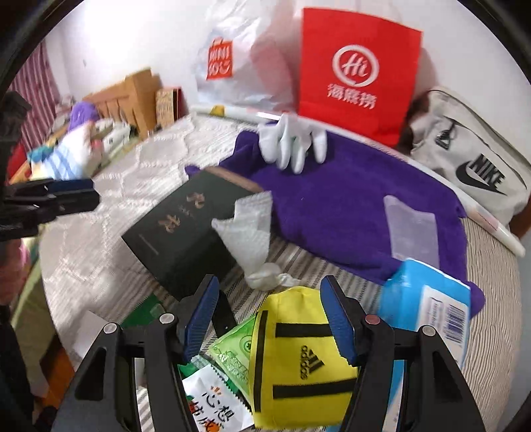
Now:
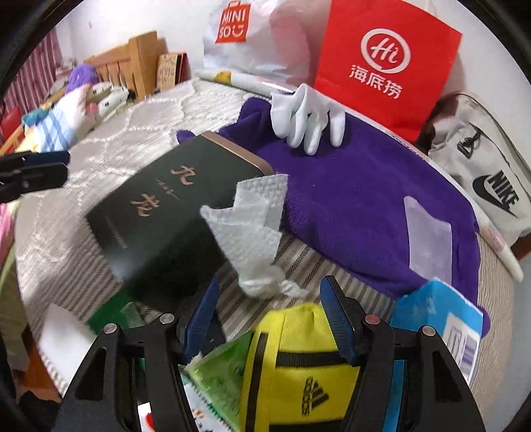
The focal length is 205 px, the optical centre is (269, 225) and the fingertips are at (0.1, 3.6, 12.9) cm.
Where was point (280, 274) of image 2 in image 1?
[276, 269]
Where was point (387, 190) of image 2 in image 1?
[370, 194]
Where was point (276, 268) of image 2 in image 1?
[273, 264]
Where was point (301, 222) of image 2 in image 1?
[291, 228]
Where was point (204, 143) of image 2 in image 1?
[209, 175]
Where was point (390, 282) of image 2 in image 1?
[372, 269]
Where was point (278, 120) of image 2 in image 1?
[265, 148]
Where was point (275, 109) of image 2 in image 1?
[262, 139]
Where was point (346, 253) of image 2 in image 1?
[332, 249]
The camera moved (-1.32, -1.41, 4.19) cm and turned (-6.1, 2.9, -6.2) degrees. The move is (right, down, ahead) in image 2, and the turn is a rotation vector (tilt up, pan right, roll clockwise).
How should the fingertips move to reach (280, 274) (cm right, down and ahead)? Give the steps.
Match in image 1: (276, 269)
Lens distortion: small
With the camera's turn undone = (276, 269) rotated by (6.1, -2.9, 6.2) degrees = (262, 247)
Parallax in y = 247 - 274 = -27 px
Pixels from centre = 247 - 225 = 22 px
Depth = (focal length × move down - pixels from centre × move ahead) / parallax = (205 × (-1.41) - 22 × 4.19) / (-27) = (-289.05 - 92.18) / (-27) = -381.23 / (-27) = 14.1 cm
Right of the camera = (x - centre x) × depth / focal length = (280 - 269) × 14.1 / 205 = 0.8 cm
Down from the camera = (y - centre y) × depth / focal length = (274 - 225) × 14.1 / 205 = 3.4 cm
From the fingertips = (right, down, depth) - fingertips = (0.8, 3.4, 14.1) - (0.1, 3.6, 12.9) = (0.7, -0.2, 1.2) cm
Is that point where the fingertips would close? maybe
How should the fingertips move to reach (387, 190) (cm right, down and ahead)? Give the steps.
Match in image 1: (370, 194)
Lens distortion: too large to triangulate
Estimated depth ≈ 22.1 cm
Right of the camera ≈ 14.6 cm
Down from the camera ≈ -4.4 cm
From the fingertips = (right, down, depth) - fingertips = (14.6, -4.4, 22.1) - (0.1, 3.6, 12.9) = (14.5, -8.0, 9.2) cm
Is that point where the fingertips would close? no
